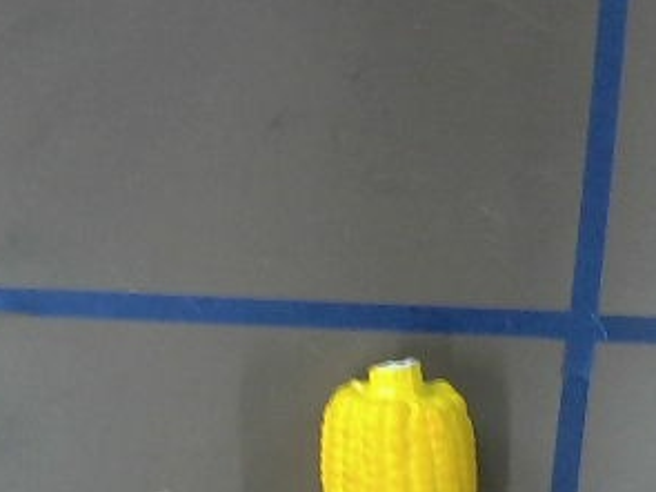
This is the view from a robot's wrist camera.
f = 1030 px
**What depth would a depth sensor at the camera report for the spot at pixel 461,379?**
0.373 m.

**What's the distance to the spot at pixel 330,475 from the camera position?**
0.339 m.

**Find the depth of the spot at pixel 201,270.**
0.358 m.

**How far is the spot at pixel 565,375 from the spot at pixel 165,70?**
0.176 m.

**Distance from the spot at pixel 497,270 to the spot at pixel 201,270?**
0.103 m.

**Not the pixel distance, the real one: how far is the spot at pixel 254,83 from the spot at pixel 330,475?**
0.134 m.

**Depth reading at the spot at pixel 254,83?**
0.357 m.

